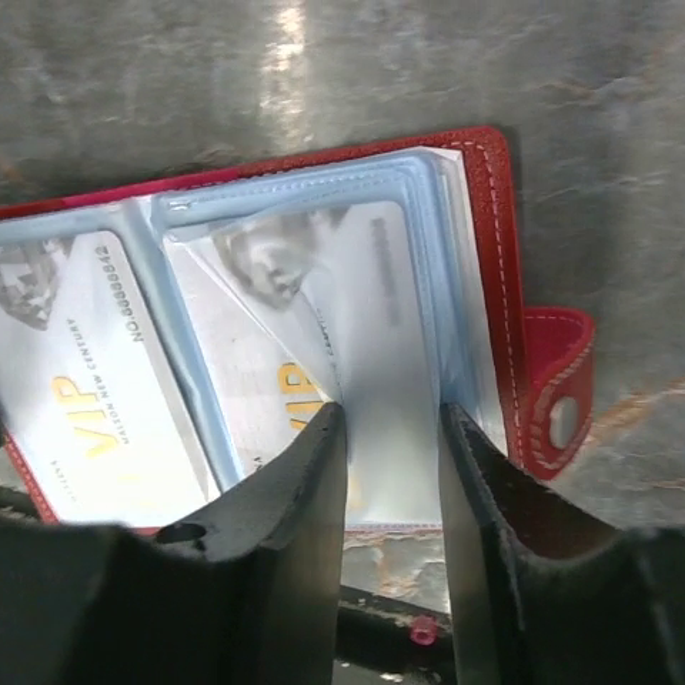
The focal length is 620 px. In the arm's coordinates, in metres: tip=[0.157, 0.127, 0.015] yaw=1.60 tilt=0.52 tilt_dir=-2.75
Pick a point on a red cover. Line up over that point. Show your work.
Red cover: at (543, 336)
Spot straight below the gripper: (394, 415)
Offset right in the image ~ 0.034 m
Offset up in the image ~ 0.022 m
Image right, in the arm's axes = (cos(yaw), sin(yaw)) = (cos(1.60), sin(1.60)) = (-0.029, 1.000)
Image up, in the arm's axes = (-sin(yaw), cos(yaw)) = (-1.000, -0.029)
Move = offset right * image right + offset up * image up = 0.034 * (-0.029, 1.000) + 0.022 * (-1.000, -0.029) = (-0.023, 0.033) m
Target = tip + move = (0.157, 0.127) + (-0.023, 0.033) = (0.134, 0.160) m
Distance to move = sqrt((-0.023)**2 + 0.033**2) = 0.040 m
Lined up already (within 0.02 m)? 0.040 >= 0.02, so no
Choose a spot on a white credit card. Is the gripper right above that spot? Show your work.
White credit card: at (39, 298)
Spot straight below the gripper: (394, 415)
Offset right in the image ~ -0.089 m
Offset up in the image ~ 0.025 m
Image right, in the arm's axes = (cos(yaw), sin(yaw)) = (cos(1.60), sin(1.60)) = (-0.029, 1.000)
Image up, in the arm's axes = (-sin(yaw), cos(yaw)) = (-1.000, -0.029)
Move = offset right * image right + offset up * image up = -0.089 * (-0.029, 1.000) + 0.025 * (-1.000, -0.029) = (-0.022, -0.090) m
Target = tip + move = (0.157, 0.127) + (-0.022, -0.090) = (0.135, 0.037) m
Distance to move = sqrt((-0.022)**2 + (-0.090)**2) = 0.093 m
Lined up (within 0.02 m)? 0.093 >= 0.02, so no
